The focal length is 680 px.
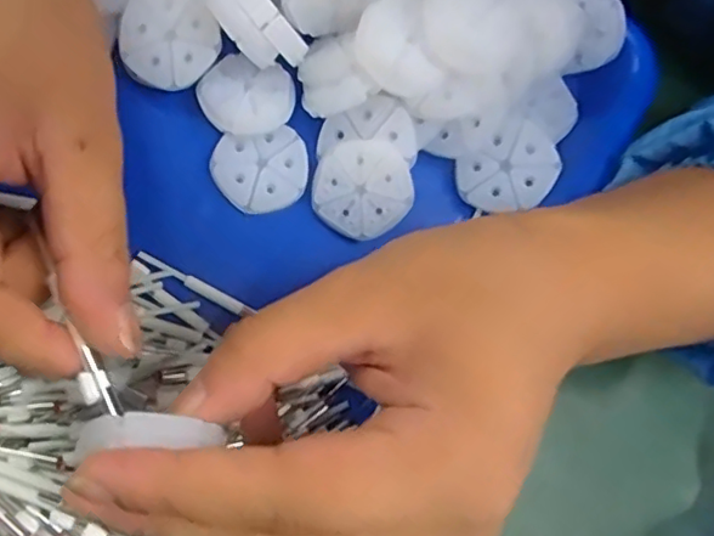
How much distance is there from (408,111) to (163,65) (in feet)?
0.322

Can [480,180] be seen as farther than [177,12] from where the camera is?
Yes

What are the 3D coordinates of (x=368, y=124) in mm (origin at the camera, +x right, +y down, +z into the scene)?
(2, -57, 275)

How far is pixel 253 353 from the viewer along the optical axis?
0.175 m

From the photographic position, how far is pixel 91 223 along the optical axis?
0.170 meters

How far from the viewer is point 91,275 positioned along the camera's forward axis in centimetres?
16.7

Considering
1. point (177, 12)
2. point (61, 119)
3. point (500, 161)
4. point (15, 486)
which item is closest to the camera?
point (61, 119)

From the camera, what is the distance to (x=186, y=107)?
0.914 ft

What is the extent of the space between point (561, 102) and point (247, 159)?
137 mm

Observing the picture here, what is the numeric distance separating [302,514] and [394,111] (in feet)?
0.560

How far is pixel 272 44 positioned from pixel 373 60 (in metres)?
0.038

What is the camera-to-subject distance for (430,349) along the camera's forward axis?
0.575 ft

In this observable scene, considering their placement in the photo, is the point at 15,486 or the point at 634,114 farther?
the point at 634,114

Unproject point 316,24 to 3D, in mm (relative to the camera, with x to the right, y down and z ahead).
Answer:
(-18, -97, 270)

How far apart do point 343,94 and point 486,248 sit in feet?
0.296

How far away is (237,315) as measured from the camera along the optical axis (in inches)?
10.19

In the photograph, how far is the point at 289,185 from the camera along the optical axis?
0.896 feet

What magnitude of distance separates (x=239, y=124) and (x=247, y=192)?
0.027 metres

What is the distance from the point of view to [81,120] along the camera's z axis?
0.567 ft

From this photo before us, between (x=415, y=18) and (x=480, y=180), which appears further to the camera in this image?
(x=480, y=180)

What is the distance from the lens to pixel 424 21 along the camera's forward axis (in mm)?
260

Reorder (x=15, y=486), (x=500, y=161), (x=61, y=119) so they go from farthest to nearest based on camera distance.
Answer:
(x=500, y=161) → (x=15, y=486) → (x=61, y=119)

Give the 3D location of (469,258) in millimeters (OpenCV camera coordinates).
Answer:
(29, -3, 203)
